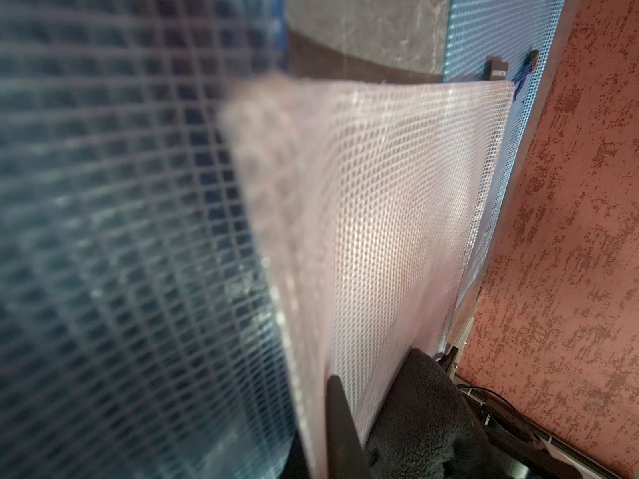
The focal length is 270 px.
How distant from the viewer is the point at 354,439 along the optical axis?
0.07 meters

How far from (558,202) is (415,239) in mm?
573

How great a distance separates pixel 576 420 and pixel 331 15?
0.90m

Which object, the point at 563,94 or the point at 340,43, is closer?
the point at 340,43

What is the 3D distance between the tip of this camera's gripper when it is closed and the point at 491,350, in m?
0.76

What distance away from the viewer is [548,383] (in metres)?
0.61

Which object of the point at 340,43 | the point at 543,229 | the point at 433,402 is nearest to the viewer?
the point at 340,43

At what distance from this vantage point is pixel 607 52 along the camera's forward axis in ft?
1.38

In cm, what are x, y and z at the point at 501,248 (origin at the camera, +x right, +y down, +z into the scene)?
(41.3, 1.9, 59.8)

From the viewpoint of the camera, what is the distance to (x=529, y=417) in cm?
66.2

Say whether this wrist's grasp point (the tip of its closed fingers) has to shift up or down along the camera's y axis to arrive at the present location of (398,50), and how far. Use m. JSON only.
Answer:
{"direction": "up", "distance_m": 0.095}

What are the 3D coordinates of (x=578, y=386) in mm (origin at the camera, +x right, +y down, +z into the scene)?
(568, 301, 573)

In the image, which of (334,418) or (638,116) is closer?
(334,418)

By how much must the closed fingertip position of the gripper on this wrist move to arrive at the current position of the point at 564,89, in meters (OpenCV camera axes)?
(0.433, -0.299, 0.367)

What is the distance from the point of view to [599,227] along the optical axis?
482mm

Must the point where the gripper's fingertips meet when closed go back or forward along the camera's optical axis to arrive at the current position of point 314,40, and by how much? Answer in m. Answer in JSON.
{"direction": "back", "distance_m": 0.045}

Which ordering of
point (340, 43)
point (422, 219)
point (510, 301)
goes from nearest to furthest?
point (340, 43) → point (422, 219) → point (510, 301)

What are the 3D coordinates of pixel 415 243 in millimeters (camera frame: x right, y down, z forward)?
(47, 2, 131)

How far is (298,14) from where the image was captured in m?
0.05

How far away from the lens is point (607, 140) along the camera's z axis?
1.464 feet

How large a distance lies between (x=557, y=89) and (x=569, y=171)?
0.14 m

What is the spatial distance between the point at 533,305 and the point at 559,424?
285 millimetres

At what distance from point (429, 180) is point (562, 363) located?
0.74 meters

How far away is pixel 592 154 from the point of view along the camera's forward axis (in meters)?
0.46

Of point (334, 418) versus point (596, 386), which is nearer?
point (334, 418)

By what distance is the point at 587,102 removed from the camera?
44.9 cm

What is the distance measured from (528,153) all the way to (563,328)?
0.36 metres
